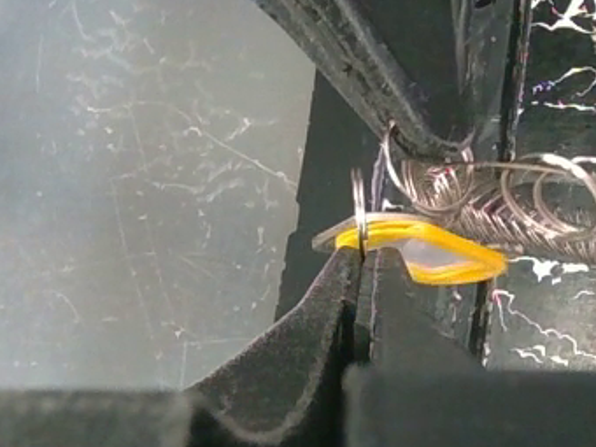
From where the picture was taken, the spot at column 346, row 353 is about one hundred nine millimetres away.
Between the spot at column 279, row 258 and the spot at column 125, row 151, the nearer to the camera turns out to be the spot at column 279, row 258.
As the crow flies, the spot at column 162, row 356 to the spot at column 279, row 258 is one hundred four millimetres.
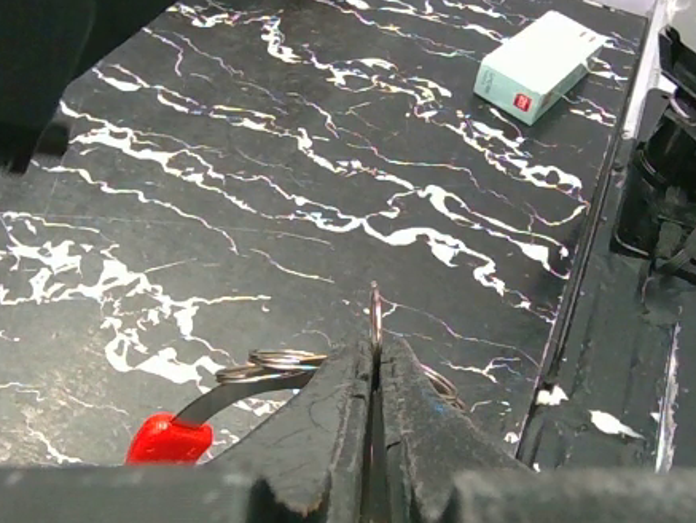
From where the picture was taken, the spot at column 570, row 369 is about three hundred ninety millimetres away.
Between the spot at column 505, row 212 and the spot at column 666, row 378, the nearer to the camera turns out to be the spot at column 666, row 378.
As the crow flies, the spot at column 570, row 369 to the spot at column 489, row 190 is one hundred forty-three millimetres.
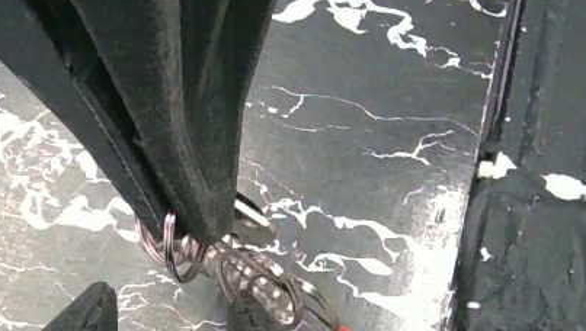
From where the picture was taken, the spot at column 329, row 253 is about three hundred eight millimetres away.
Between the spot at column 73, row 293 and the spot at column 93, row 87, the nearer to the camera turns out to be the spot at column 93, row 87.
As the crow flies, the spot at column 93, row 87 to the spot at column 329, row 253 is two hundred twenty-five millimetres.
